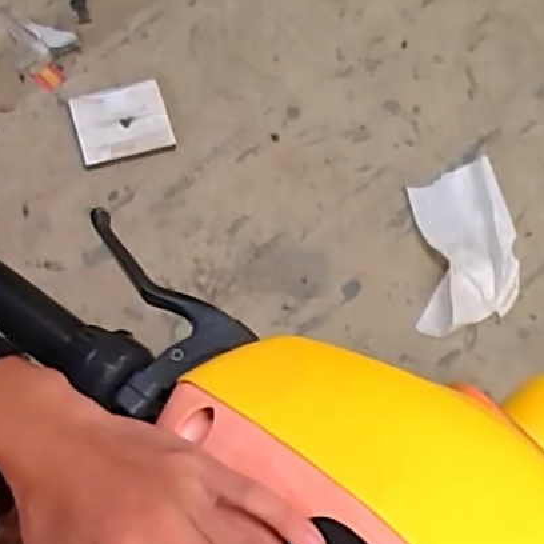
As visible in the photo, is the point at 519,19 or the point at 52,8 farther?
the point at 519,19

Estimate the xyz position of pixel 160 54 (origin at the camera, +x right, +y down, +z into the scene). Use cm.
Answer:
(-21.7, -42.3, 146.9)

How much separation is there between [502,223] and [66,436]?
4.182ft

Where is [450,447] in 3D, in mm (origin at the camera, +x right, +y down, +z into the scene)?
(86, 86, 392)

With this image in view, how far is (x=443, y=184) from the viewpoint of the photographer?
1536 millimetres

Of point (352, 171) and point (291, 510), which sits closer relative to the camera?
point (291, 510)

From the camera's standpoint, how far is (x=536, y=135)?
160.9cm

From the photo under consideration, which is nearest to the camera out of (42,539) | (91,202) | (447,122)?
(42,539)

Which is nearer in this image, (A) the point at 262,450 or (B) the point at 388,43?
(A) the point at 262,450

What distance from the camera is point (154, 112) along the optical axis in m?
1.450

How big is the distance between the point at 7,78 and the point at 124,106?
23.7cm

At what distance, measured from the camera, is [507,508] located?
1.229 feet

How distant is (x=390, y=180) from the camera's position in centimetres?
153.3

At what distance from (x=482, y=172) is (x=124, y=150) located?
2.285 ft

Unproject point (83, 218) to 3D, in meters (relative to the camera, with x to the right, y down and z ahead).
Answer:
(-0.349, -0.100, 1.393)

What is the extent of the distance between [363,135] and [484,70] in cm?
30.2

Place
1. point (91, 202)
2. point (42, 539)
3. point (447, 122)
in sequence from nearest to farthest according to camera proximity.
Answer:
point (42, 539)
point (91, 202)
point (447, 122)

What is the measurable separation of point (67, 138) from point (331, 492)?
3.951 feet

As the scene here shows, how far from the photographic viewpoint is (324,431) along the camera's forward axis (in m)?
0.394

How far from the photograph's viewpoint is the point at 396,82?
1581 millimetres

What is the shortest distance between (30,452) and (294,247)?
1066 mm

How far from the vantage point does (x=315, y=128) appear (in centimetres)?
151.9

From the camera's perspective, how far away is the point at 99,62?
1.470m
